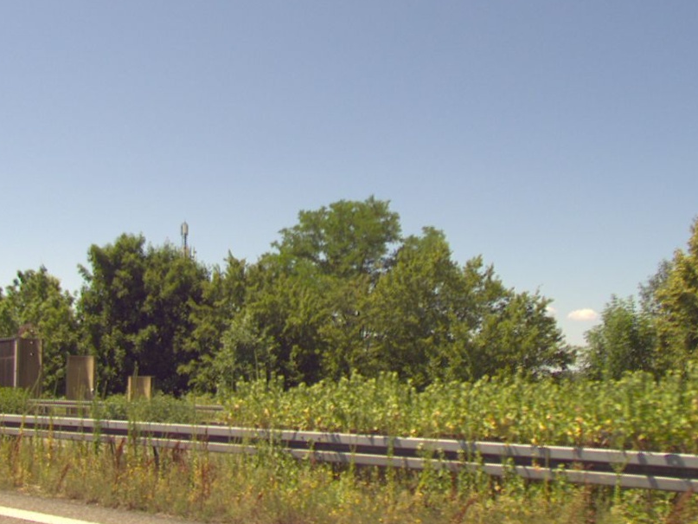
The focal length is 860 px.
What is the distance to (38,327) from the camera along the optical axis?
51767 mm

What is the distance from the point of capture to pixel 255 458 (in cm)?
989

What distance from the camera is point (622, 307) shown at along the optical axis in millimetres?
31479

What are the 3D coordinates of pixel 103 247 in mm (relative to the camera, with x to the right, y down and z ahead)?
(-13185, -851, 45261)

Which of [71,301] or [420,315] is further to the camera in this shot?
[71,301]

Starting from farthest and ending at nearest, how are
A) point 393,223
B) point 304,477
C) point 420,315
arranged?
point 393,223
point 420,315
point 304,477

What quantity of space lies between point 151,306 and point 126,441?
3359 centimetres

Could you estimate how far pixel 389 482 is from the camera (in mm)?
8471

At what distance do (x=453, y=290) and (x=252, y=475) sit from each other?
3028 cm

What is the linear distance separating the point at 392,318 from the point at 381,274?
345 inches

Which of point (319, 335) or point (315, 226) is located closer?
point (319, 335)

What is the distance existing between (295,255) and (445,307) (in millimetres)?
10100

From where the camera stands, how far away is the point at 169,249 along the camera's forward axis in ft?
152

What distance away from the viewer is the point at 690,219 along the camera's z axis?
31537mm

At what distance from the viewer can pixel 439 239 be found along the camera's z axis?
45.2 meters

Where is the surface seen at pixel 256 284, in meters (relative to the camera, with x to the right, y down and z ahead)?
(-4.65, 1.07, 43.11)

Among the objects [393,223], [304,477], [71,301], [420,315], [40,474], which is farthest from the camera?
[71,301]

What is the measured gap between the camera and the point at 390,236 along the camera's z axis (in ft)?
149

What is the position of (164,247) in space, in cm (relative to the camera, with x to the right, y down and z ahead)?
(-1001, -84, 4619)

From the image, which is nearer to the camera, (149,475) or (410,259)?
(149,475)

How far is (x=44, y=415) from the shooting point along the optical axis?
13.0 metres

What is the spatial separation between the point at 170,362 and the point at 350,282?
9.90m

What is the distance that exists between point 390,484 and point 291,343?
31573 mm
